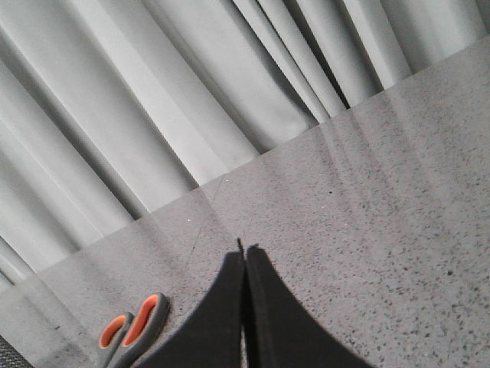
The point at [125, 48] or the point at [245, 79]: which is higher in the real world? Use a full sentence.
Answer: Of the point at [125, 48] and the point at [245, 79], the point at [125, 48] is higher.
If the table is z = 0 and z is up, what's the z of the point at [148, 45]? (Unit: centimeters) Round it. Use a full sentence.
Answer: Relative to the table, the height of the point at [148, 45] is 25 centimeters.
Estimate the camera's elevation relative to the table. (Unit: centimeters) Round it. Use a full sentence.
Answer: The lens's height over the table is 17 centimeters.
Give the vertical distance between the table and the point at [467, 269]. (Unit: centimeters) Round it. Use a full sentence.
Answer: Relative to the table, the height of the point at [467, 269] is 0 centimeters.
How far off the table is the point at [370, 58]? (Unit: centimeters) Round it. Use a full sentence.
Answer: Measured up from the table, the point at [370, 58] is at 5 centimeters.
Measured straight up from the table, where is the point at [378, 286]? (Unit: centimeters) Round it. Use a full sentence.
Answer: Measured up from the table, the point at [378, 286] is at 0 centimeters.
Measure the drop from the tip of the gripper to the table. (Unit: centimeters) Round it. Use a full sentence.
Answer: The tool tip's height over the table is 11 centimeters.
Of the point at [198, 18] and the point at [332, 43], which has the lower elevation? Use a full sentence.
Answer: Of the point at [198, 18] and the point at [332, 43], the point at [332, 43] is lower.
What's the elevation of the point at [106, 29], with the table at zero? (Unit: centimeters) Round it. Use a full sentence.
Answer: Relative to the table, the height of the point at [106, 29] is 30 centimeters.
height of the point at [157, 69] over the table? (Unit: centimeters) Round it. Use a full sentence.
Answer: The point at [157, 69] is 21 centimeters above the table.
